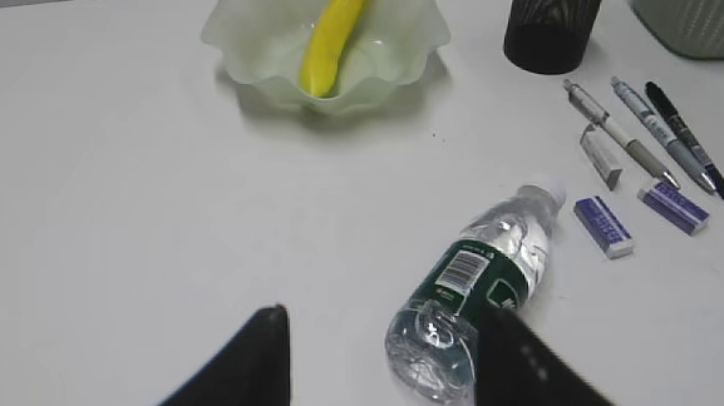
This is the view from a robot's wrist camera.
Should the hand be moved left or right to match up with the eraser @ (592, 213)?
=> right
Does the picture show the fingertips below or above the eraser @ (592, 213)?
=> below
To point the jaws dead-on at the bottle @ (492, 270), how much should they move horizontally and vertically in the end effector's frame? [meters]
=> 0.064 meters right, 0.091 meters down
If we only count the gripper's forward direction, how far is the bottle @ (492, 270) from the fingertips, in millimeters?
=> 201 millimeters
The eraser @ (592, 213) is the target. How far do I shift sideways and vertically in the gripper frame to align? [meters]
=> 0.161 meters right, 0.111 meters down
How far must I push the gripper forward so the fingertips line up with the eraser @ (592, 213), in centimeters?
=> 32.4 centimeters
